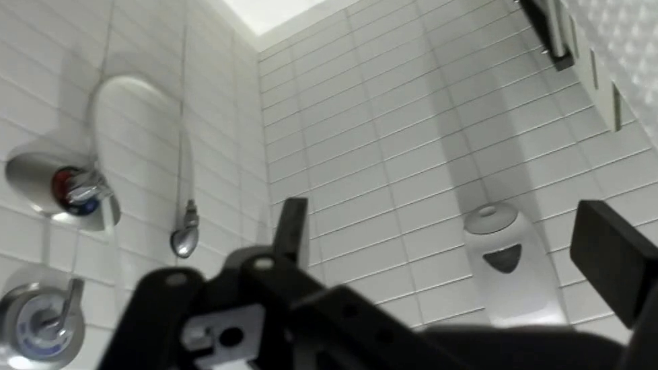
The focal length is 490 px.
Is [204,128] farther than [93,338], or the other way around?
[204,128]

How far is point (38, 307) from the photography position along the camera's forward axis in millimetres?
737

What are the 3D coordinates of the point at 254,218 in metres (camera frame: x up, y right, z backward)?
(-0.095, -0.207, -1.399)

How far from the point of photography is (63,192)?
0.838 metres

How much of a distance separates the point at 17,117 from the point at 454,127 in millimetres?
971

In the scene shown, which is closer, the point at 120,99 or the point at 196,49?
the point at 120,99

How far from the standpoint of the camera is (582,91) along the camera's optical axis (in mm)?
1148

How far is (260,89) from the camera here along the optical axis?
179.7 cm

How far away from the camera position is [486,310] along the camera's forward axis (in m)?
1.055

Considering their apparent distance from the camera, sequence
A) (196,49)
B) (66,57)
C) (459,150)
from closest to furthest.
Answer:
1. (66,57)
2. (459,150)
3. (196,49)

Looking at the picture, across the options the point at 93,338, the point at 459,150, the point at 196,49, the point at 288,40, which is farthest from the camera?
the point at 288,40

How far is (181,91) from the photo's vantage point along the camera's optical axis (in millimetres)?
1320

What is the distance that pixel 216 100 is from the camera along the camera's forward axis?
1.476 meters

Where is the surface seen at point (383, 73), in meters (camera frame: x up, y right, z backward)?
(0.351, 0.171, -1.530)

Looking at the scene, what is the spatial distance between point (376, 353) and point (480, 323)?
1.058 metres

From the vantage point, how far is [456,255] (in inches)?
45.14

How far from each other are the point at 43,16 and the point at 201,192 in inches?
19.38

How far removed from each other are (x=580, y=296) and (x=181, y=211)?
2.822 ft

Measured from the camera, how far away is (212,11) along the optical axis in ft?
5.515

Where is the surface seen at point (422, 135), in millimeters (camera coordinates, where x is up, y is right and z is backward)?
(137, 260, -1345)

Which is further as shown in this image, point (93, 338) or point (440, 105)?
point (440, 105)

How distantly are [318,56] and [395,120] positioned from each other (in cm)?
46.8

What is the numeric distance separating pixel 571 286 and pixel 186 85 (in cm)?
106.3
